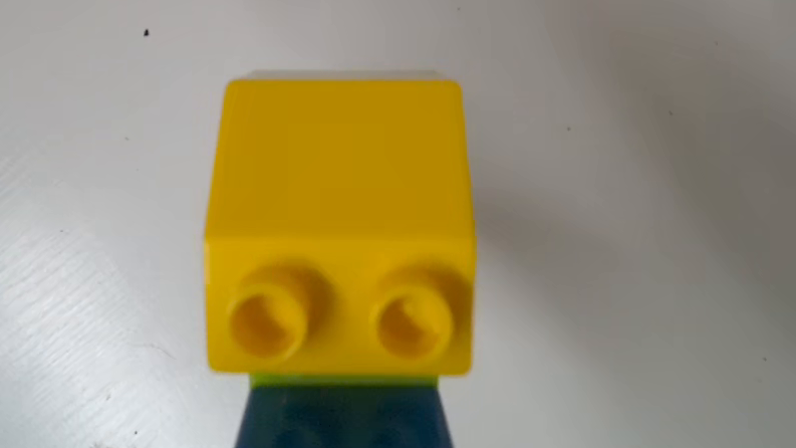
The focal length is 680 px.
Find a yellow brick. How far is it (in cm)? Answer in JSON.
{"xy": [343, 202], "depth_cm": 8.7}
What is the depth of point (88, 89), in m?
0.28
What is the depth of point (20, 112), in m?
0.28
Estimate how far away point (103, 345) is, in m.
0.28
